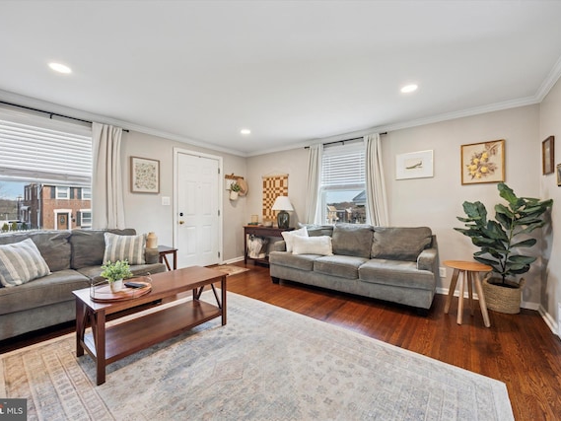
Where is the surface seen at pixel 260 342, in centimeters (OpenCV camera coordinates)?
(-17, 112, 211)

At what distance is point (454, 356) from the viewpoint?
77.4 inches

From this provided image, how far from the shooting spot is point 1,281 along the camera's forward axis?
2046 mm

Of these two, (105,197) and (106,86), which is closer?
(106,86)

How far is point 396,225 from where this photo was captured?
375 centimetres

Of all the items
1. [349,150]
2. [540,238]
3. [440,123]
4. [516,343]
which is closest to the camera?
[516,343]

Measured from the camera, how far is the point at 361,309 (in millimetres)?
2898

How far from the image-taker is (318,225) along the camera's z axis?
430 centimetres

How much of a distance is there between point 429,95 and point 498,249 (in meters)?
1.83

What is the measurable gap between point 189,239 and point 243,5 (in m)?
3.74

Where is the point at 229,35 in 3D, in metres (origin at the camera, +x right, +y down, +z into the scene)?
(-0.37, -1.25, 1.78)

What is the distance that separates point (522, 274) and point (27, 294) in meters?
4.97

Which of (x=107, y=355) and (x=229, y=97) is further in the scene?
(x=229, y=97)

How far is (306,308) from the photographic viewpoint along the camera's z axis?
2.88m

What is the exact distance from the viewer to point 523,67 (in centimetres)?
227

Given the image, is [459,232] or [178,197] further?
[178,197]

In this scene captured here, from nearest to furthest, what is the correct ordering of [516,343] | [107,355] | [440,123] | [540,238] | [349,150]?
[107,355], [516,343], [540,238], [440,123], [349,150]

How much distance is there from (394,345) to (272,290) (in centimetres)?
173

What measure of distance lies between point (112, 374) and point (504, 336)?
3.17 m

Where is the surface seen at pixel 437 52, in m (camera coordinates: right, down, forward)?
(1.24, -1.25, 2.02)

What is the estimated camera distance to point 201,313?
2349mm

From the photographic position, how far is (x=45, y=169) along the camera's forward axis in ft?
9.63

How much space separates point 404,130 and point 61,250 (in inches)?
181
